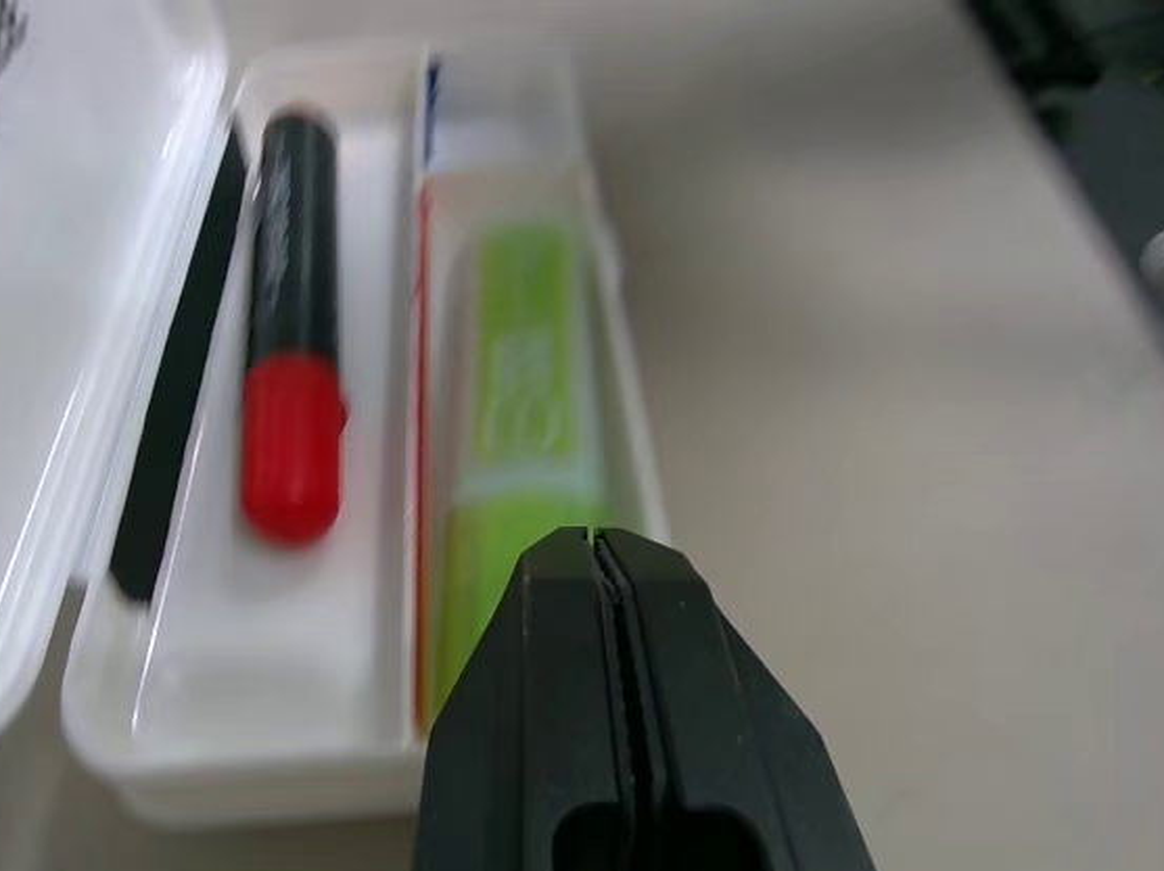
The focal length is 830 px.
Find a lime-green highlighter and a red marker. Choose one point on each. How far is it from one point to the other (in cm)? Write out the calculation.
Lime-green highlighter: at (529, 479), depth ≈ 13.0 cm
Red marker: at (293, 395), depth ≈ 14.3 cm
Gap across the image ≈ 4.4 cm
Depth gap = 14.3 - 13.0 = 1.3 cm
Total distance = sqrt(gap across the image^2 + depth gap^2) = sqrt(4.4^2 + 1.3^2) = 4.6 cm
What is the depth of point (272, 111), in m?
0.211
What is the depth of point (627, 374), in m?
0.159
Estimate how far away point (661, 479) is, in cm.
14.9
